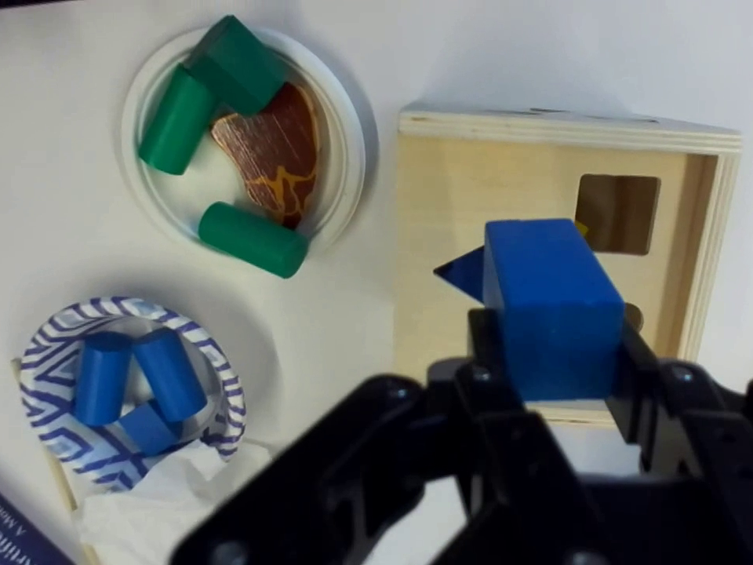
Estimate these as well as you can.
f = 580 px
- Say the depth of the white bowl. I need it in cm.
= 35.6
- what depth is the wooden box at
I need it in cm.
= 24.1
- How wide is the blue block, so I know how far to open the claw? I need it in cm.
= 3.2
